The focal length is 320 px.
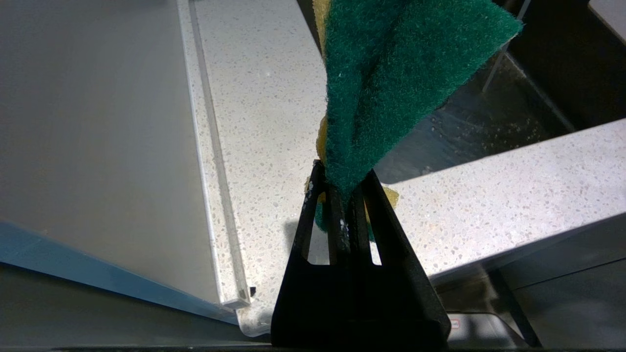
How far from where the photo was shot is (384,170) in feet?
2.009

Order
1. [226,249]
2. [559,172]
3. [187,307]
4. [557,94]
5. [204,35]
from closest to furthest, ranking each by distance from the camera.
[187,307], [226,249], [559,172], [204,35], [557,94]

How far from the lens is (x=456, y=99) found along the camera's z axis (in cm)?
69.7

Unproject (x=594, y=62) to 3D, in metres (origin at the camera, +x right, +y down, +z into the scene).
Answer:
(0.511, -0.213, 0.573)

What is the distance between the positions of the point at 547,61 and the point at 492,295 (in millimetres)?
705

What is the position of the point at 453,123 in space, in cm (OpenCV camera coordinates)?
(29.4, -12.0, 66.7)

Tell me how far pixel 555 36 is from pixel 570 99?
0.132 meters

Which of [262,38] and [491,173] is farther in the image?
[262,38]

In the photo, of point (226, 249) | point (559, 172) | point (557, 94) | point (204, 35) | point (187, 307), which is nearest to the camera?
point (187, 307)

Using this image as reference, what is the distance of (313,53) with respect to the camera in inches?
17.94

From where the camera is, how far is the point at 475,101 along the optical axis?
69.4 centimetres

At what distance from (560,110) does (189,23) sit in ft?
2.364

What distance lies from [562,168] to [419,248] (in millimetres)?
203

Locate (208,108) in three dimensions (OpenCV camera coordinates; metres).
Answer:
(-0.124, -0.085, 0.376)

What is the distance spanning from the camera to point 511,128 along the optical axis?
65.7 centimetres

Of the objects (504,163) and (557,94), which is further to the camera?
(557,94)

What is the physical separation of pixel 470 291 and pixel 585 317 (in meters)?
0.298

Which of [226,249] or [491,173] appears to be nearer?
[226,249]

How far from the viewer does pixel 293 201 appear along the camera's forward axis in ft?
1.160

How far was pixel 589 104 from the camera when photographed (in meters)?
0.597

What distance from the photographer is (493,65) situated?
0.735 m

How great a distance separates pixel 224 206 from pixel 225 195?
0.062 ft

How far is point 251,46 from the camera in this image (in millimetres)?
458
